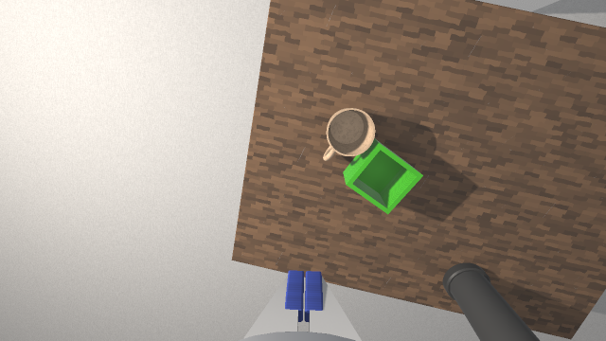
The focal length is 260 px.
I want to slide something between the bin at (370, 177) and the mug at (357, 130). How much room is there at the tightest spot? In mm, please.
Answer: 10
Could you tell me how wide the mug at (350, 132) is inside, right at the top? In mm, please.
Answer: 73
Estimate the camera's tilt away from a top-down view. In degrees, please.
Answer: 17
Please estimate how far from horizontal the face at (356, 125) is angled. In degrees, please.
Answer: 0
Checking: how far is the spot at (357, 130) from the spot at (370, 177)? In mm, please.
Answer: 99
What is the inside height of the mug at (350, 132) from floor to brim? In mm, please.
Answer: 74
